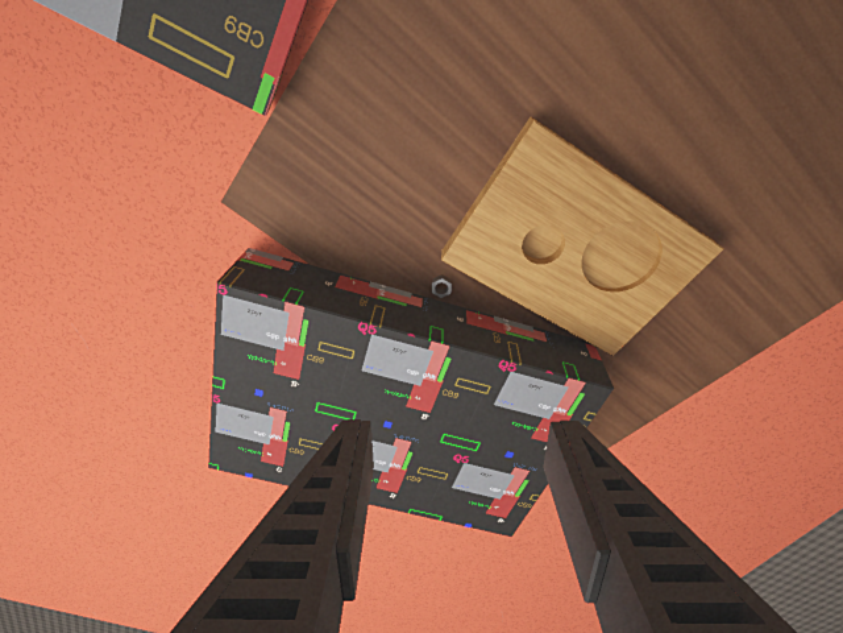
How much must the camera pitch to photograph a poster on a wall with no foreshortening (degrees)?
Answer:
58°
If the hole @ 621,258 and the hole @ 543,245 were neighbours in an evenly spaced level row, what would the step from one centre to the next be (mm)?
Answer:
37 millimetres
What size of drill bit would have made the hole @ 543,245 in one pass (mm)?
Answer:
20 millimetres
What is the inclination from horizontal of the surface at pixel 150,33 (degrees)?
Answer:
13°
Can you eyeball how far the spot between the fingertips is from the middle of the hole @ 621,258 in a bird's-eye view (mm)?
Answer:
77 millimetres
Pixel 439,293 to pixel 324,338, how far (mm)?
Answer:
63 millimetres
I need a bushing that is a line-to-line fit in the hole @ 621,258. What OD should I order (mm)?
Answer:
36 millimetres
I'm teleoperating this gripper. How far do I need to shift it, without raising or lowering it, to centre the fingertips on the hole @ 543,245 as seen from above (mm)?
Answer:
40 millimetres
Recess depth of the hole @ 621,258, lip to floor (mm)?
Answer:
4 millimetres
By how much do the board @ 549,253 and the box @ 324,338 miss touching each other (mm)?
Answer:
3 millimetres
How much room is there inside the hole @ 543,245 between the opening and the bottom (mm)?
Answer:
7 millimetres
